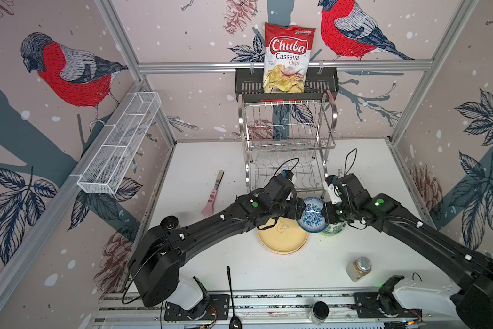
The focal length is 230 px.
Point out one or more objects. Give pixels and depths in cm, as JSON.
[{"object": "black lid jar on rail", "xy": [319, 312], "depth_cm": 64.7}, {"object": "silver lid spice jar", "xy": [359, 268], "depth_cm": 72.7}, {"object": "red cassava chips bag", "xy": [287, 48], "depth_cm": 84.3}, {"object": "white wire mesh basket", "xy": [104, 173], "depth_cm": 71.3}, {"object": "black spoon", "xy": [235, 326], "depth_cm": 70.8}]
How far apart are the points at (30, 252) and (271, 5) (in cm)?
96.6
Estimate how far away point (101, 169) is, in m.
0.72
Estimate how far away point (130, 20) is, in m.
0.81
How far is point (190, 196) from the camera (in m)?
1.03
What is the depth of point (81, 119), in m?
0.70
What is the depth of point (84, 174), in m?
0.66
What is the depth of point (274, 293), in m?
0.78
